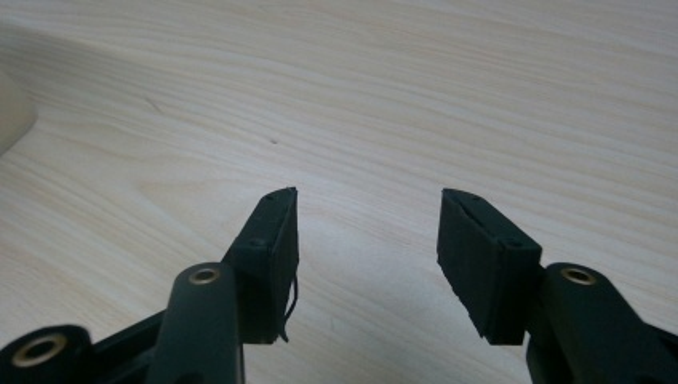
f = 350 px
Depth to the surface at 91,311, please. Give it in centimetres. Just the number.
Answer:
15.0
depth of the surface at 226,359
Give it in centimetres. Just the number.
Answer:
4.9
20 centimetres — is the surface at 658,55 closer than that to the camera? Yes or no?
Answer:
no
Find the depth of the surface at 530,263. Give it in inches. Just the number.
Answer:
2.7
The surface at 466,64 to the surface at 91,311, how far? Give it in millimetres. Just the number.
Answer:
257
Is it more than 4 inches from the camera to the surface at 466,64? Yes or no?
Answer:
yes
